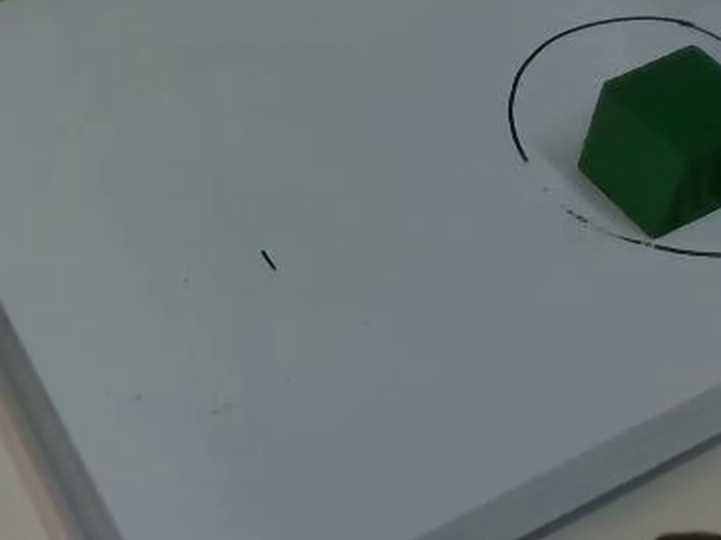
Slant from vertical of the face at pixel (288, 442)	89 deg
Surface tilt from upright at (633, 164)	0 deg
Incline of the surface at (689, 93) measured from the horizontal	2 deg
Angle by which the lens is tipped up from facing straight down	42 deg
